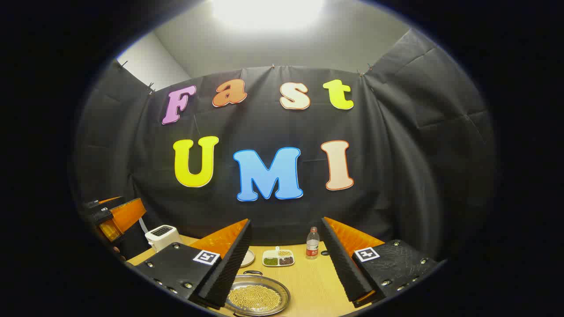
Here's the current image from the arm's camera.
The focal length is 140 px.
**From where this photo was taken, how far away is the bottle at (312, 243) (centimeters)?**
53.1 centimeters

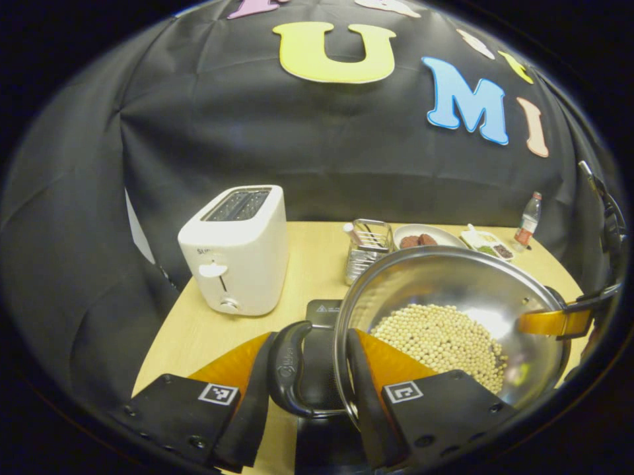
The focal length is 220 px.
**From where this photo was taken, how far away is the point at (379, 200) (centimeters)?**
59.8 centimeters

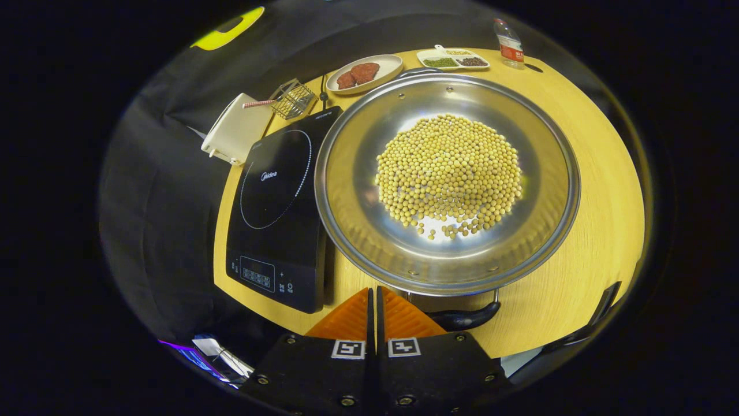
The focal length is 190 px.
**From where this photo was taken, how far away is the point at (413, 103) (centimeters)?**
20.8 centimeters

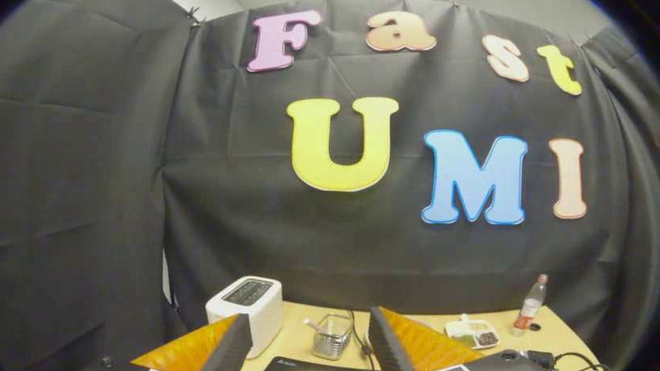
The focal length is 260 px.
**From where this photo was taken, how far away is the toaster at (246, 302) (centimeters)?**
54.0 centimeters

